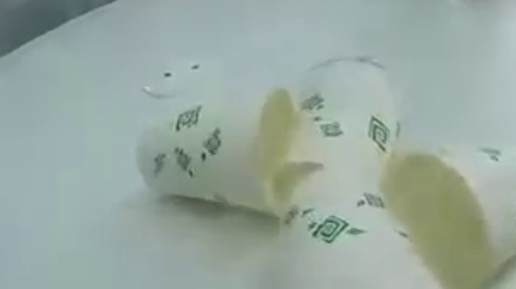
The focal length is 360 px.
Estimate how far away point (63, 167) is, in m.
0.274
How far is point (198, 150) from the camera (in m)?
0.185
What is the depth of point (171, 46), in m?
0.448
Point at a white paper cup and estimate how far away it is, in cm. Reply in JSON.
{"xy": [217, 150], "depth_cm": 18.0}
